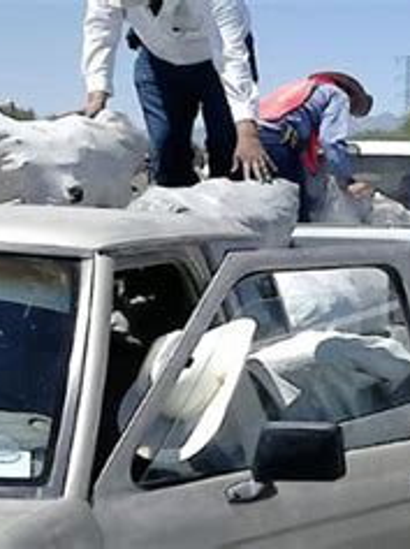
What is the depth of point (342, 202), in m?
7.742
